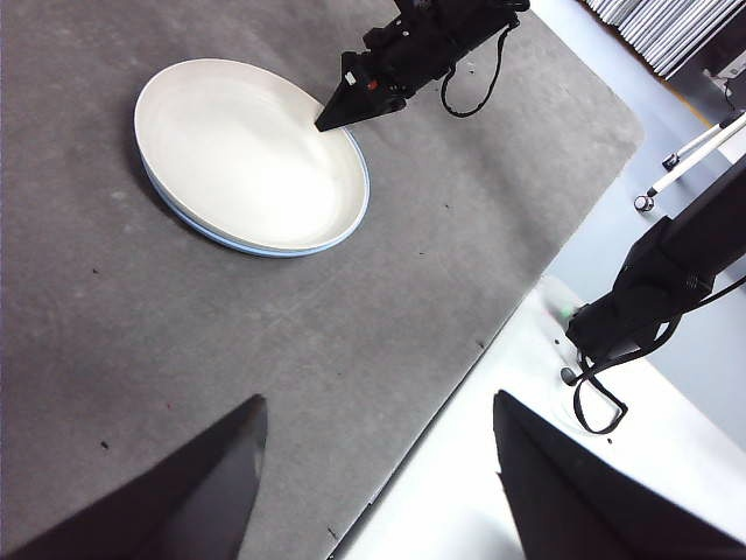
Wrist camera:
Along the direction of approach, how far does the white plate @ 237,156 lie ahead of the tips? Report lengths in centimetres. Approximately 38.3cm
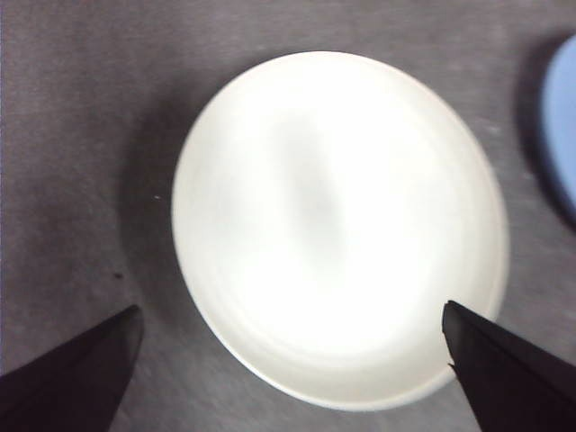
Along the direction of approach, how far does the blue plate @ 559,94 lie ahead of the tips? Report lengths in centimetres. Approximately 22.5cm
